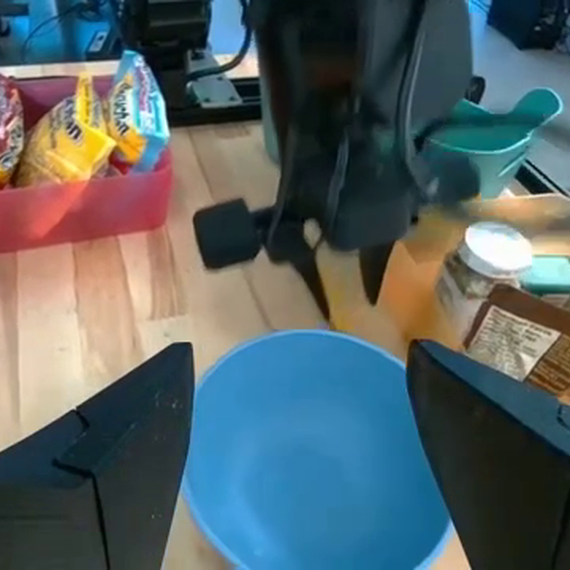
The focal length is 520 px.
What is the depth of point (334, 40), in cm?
23.6
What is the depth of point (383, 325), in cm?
42.4
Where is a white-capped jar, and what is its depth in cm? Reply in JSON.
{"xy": [490, 260], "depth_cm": 32.9}
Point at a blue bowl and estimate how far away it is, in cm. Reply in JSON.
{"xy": [309, 490], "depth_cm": 31.7}
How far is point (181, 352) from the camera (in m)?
0.103
